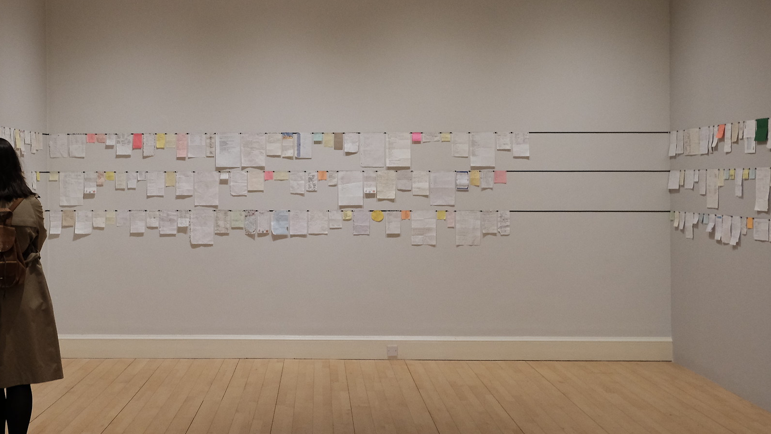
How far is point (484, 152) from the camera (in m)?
7.55
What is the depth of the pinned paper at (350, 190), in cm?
747.2
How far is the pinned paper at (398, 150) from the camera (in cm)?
745.4
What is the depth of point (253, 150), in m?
7.49
